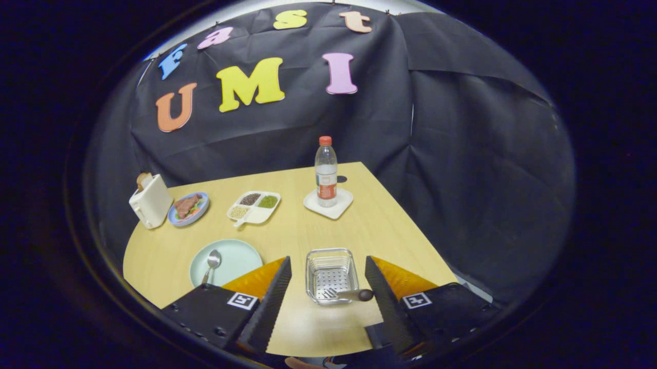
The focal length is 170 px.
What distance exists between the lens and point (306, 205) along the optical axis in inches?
19.68

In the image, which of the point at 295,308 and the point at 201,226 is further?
the point at 201,226

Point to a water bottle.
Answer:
[326,171]

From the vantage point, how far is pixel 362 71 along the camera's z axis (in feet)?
2.18

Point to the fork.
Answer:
[343, 294]

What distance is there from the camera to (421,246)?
0.34 metres

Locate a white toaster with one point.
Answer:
(150, 201)

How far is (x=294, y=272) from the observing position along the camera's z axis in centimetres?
30.0

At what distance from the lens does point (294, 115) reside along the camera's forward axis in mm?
751

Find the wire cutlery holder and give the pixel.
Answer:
(331, 256)

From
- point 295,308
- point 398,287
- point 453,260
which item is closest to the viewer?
point 398,287

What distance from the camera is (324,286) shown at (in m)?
0.27

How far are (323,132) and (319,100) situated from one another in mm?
207

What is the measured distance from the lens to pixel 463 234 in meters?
0.64

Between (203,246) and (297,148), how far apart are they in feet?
2.31

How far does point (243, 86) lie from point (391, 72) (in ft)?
2.61

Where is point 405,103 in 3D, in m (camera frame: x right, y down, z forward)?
(0.406, -0.552, 0.746)

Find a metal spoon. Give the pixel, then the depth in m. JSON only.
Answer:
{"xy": [211, 264], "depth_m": 0.274}

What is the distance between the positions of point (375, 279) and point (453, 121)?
0.83 m

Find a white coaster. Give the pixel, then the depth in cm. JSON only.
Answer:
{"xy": [334, 211], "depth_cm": 47.6}

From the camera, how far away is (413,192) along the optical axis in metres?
0.96

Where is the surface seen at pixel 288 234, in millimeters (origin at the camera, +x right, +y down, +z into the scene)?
(-116, 138, 402)

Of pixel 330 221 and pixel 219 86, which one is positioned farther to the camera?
pixel 219 86
